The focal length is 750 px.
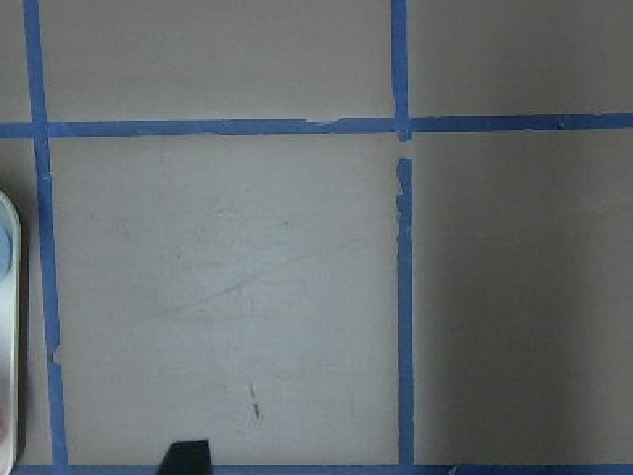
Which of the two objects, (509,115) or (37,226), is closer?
(509,115)

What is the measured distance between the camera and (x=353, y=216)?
0.50 m

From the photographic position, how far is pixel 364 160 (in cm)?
49.1

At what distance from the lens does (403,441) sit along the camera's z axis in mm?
524

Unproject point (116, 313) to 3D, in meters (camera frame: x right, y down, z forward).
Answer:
(-0.136, 0.051, 0.529)

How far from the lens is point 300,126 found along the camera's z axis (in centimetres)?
49.2

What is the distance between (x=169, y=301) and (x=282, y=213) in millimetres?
99

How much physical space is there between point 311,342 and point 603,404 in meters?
0.20

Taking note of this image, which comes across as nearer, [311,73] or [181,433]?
[311,73]

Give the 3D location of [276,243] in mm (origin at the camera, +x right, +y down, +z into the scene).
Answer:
(-27, 4, 508)

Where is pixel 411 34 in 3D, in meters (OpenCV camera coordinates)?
(0.061, -0.131, 0.473)

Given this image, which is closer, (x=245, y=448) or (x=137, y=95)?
(x=137, y=95)

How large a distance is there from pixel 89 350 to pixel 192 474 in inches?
16.55

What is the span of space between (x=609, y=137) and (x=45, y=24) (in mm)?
376

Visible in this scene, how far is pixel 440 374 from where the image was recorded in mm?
513

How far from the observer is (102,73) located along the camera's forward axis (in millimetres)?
499

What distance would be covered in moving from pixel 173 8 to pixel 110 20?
1.66 inches

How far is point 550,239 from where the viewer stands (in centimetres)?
48.8

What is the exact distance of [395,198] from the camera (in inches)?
19.44

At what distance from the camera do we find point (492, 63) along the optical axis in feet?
1.54

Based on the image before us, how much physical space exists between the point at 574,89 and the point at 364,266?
0.18 meters
